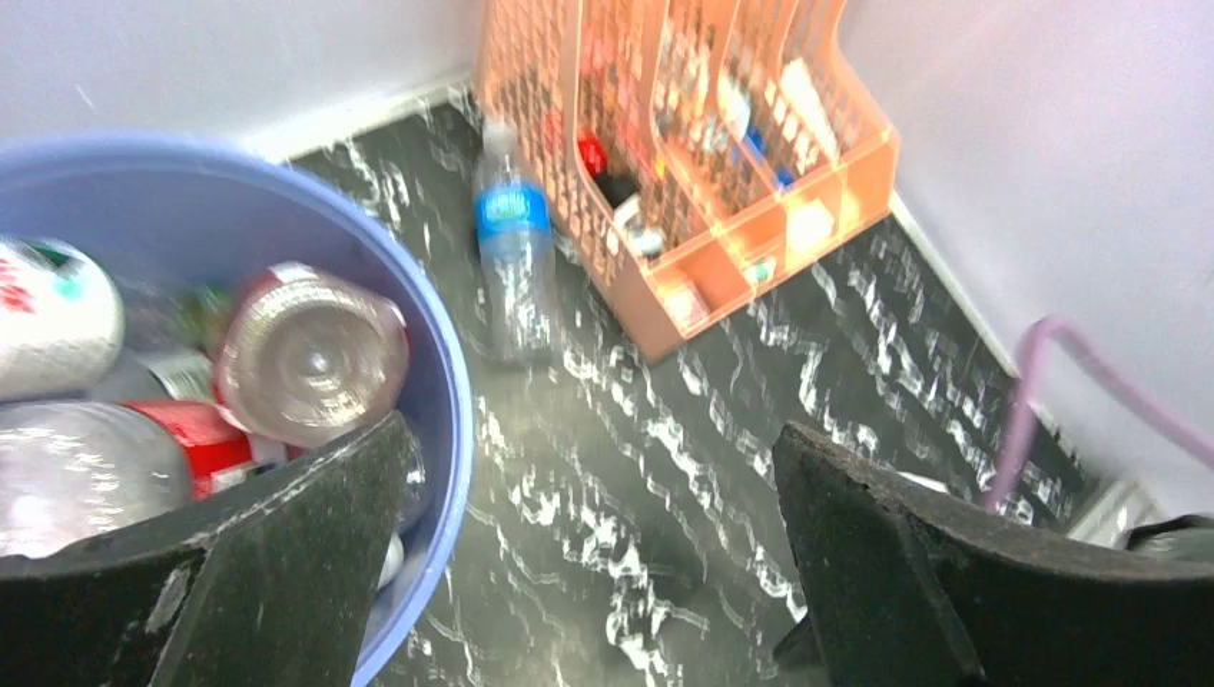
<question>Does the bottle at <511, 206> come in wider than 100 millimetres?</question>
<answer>No.</answer>
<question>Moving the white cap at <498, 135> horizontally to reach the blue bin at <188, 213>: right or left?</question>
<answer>Left.</answer>
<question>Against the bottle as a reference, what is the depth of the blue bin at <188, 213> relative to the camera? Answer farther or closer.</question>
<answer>Closer.</answer>
